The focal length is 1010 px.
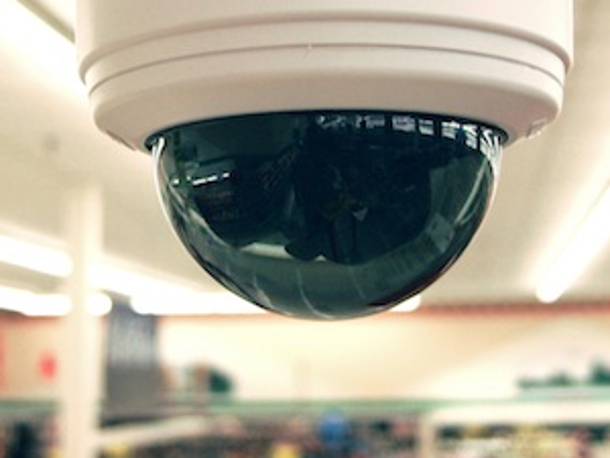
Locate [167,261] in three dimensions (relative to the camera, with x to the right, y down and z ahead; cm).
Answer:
(-157, 39, 1163)

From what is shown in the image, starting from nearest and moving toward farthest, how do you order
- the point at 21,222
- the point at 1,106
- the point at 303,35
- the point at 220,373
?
1. the point at 303,35
2. the point at 1,106
3. the point at 21,222
4. the point at 220,373

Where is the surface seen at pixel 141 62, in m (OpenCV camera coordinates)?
(-0.09, -0.09, 0.59)

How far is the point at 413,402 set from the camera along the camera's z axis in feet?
53.2

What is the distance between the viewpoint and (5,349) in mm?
17237

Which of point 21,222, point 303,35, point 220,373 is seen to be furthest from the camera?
point 220,373

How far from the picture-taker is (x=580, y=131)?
23.0 ft

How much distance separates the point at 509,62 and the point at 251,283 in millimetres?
226

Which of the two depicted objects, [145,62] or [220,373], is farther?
[220,373]

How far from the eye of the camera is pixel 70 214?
770 cm

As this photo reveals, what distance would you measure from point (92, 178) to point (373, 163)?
754 centimetres

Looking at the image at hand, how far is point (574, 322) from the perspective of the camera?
54.3 feet

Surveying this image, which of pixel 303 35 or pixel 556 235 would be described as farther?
pixel 556 235

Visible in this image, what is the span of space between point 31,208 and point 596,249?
5999 millimetres

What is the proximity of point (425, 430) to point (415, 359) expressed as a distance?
2.18 metres

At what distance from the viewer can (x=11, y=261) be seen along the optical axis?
11304mm

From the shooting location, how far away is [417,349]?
16456 mm

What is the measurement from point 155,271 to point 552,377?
683 cm

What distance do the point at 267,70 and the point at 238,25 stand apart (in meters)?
0.03

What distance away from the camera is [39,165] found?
7.70m

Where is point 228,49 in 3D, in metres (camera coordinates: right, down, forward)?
(-0.04, -0.10, 0.56)

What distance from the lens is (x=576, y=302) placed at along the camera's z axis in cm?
1660

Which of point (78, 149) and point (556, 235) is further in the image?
point (556, 235)
